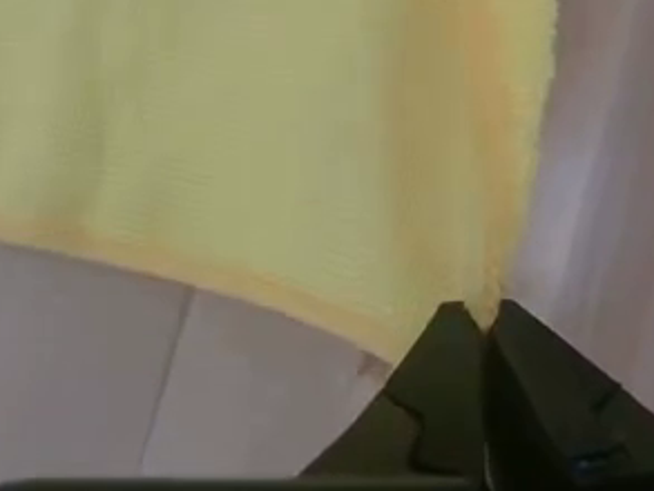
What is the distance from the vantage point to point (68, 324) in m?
0.179

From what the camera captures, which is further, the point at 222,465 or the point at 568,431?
the point at 222,465

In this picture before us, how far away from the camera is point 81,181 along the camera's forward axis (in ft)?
0.581

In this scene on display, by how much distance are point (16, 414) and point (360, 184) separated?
98 millimetres

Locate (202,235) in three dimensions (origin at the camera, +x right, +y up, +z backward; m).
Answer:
(-0.029, 0.003, -0.177)

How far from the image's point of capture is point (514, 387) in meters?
0.078

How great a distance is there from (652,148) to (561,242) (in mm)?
35

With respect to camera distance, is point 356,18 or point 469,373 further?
point 356,18

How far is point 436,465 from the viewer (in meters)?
0.061

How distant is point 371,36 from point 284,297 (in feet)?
0.218

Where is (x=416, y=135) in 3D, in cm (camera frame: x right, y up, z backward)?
(2.2, 2.7, -17.1)

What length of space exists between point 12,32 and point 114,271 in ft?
0.204

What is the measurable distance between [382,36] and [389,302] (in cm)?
6.4

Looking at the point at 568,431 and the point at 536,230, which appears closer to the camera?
the point at 568,431

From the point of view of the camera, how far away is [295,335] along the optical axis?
17.9cm

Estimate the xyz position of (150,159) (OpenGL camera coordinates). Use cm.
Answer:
(-4.2, 2.1, -17.6)

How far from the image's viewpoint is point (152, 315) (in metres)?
0.179

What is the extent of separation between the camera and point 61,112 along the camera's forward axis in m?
0.176

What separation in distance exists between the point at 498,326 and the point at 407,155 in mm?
85

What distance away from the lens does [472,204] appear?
17.0cm

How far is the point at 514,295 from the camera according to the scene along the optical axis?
17.8 cm
